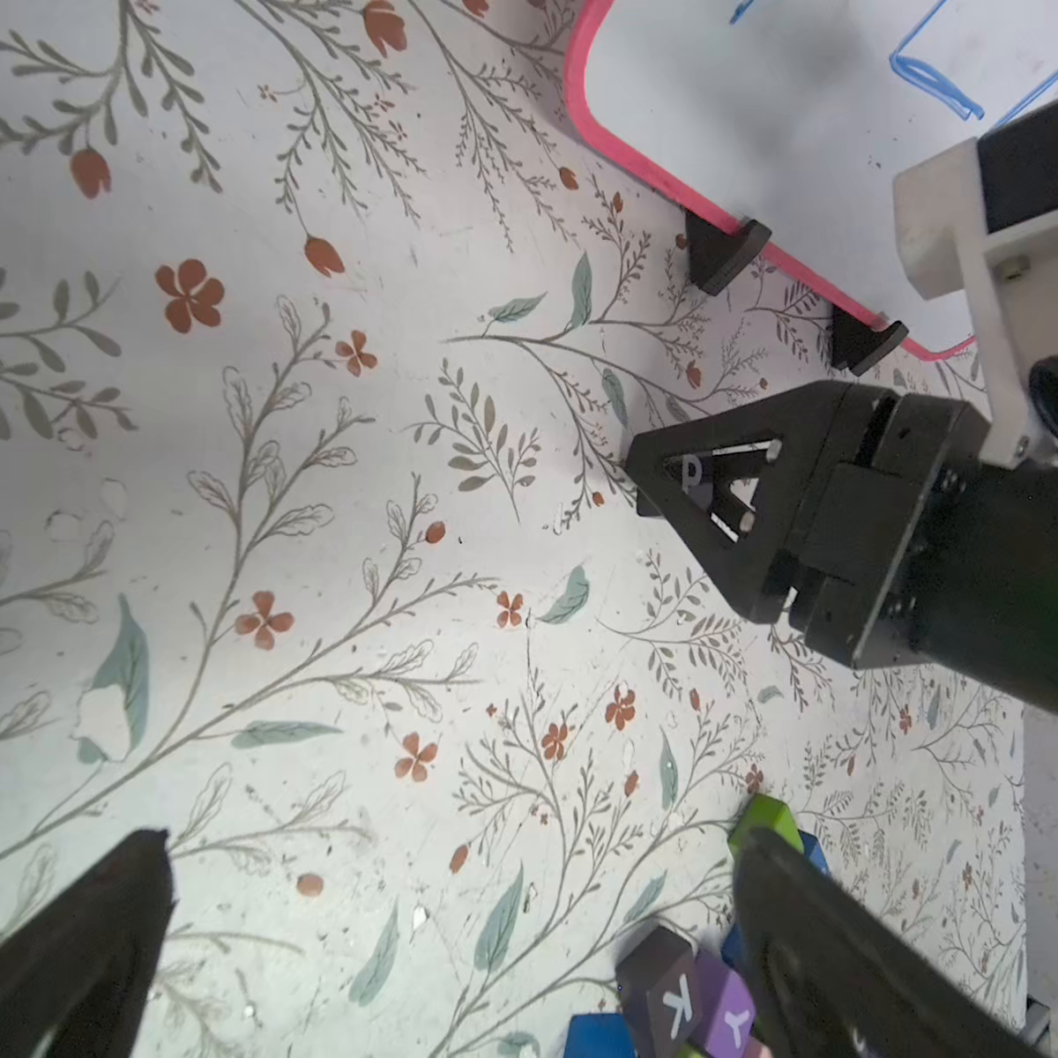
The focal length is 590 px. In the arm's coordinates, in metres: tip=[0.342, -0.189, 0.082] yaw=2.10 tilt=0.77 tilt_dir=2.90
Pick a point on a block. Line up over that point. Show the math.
Block: pixel (658, 972)
Spot straight below the gripper: (309, 732)
Gap right in the picture ≈ 0.131 m
Gap up in the picture ≈ -0.102 m
Picture right, in the arm's axes = (cos(yaw), sin(yaw)) = (cos(2.10), sin(2.10)) = (-0.505, 0.863)
Picture up, in the arm's axes = (-sin(yaw), cos(yaw)) = (-0.863, -0.505)
Move = gap right × picture right + gap up × picture up = 0.131 × (-0.505, 0.863) + (-0.102) × (-0.863, -0.505) = (0.022, 0.165) m
New position = tip + move = (0.342, -0.189) + (0.022, 0.165) = (0.364, -0.024) m
Length of the move = √(0.022² + 0.165²) = 0.166 m
Lined up before the move (within 0.02 m)? 0.166 ≥ 0.02, so no
